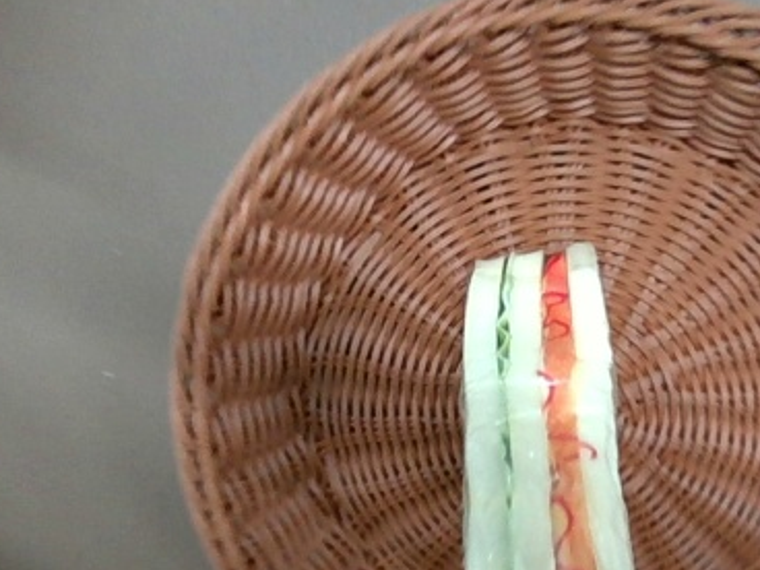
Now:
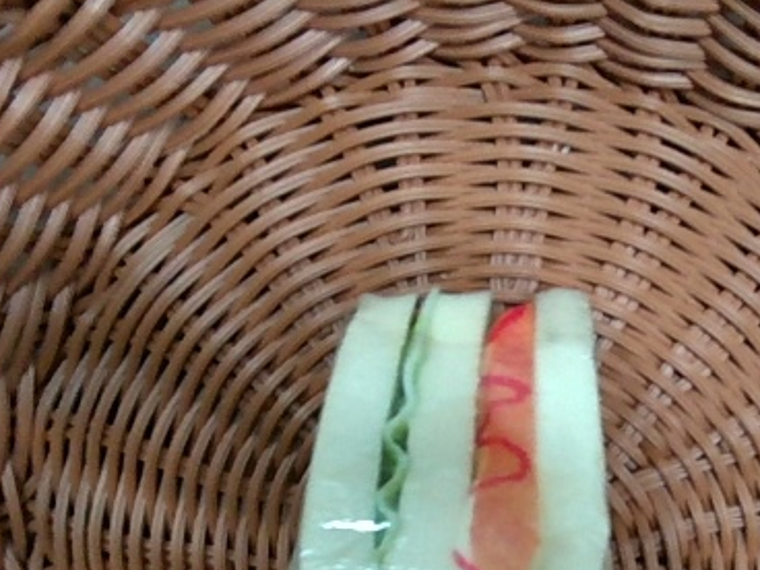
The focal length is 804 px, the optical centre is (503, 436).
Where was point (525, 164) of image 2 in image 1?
[559, 177]
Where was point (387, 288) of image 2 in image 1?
[492, 255]
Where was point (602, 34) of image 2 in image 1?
[591, 101]
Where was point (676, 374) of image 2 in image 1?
[657, 281]
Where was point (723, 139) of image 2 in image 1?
[668, 146]
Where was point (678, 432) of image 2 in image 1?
[662, 313]
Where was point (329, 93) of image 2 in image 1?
[447, 155]
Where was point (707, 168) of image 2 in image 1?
[660, 164]
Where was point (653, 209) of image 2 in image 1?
[633, 192]
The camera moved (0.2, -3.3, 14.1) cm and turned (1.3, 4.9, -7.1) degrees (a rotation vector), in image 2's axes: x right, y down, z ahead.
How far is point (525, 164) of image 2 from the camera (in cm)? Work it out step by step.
Same point in image 1: (559, 177)
Lens distortion: small
Corrected for the turn = (559, 177) rotated by (-1.3, -4.9, 7.1) degrees = (520, 202)
Shift in y = 202 - 164 = 38 px
Pixels from centre = 202 - 436 = -234 px
Depth = (focal length * move down - pixels from centre * move ahead) / shift = (804 * (-3.3) - (-234) * 14.1) / 38 = (-2653.2 - (-3299.4)) / 38 = 646.2 / 38 = 17.0 cm
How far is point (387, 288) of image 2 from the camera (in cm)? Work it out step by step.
Same point in image 1: (492, 255)
Lens distortion: small
Corrected for the turn = (492, 255) rotated by (-1.3, -4.9, 7.1) degrees = (445, 269)
Shift in x = 445 - 387 = 58 px
Pixels from centre = 445 - 503 = -58 px
Depth = (focal length * move right - pixels from centre * move ahead) / shift = (804 * 0.2 - (-58) * 14.1) / 58 = (160.8 - (-817.8)) / 58 = 978.6 / 58 = 16.9 cm
